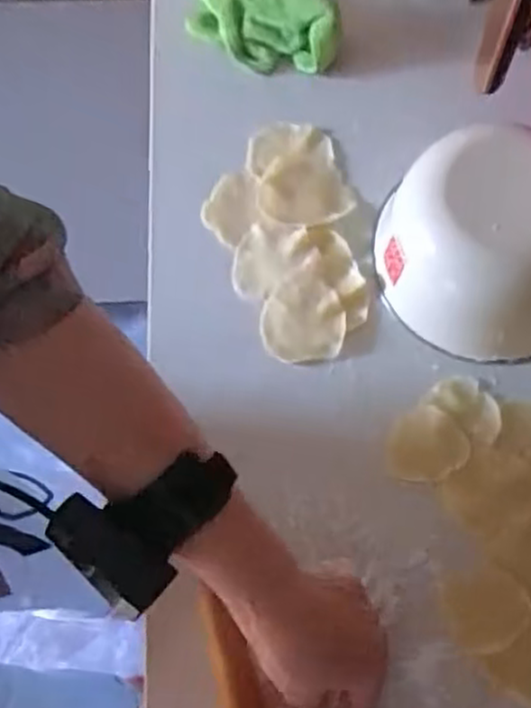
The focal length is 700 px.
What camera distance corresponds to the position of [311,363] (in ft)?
1.925

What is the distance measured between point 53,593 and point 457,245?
635 millimetres

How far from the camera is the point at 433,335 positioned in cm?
57.8

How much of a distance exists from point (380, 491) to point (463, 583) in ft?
0.317

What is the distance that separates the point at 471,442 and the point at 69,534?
0.302 m

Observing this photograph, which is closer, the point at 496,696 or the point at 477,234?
the point at 496,696

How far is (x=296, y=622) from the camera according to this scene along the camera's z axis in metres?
0.423

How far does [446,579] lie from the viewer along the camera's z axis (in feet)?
1.656

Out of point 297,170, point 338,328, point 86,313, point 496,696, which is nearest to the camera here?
point 86,313

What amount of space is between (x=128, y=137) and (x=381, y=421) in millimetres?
532

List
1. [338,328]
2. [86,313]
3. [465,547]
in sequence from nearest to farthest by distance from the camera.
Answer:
[86,313]
[465,547]
[338,328]

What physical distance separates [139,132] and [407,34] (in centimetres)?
34.6

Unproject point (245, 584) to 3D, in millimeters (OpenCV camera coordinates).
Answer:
(-11, 139, 416)

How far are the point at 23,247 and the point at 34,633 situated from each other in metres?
1.148

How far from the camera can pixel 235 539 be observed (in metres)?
0.416

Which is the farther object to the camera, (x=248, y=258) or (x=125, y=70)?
(x=125, y=70)

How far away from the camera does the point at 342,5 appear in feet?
2.292

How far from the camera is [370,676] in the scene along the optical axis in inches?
16.78

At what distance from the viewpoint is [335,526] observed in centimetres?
53.5

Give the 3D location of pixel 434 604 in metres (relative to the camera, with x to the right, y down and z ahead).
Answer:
(0.128, 0.190, 0.498)

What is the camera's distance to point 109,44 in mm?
879

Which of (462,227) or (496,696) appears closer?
(496,696)

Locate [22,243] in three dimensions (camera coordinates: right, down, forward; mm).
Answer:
(-107, -45, 370)
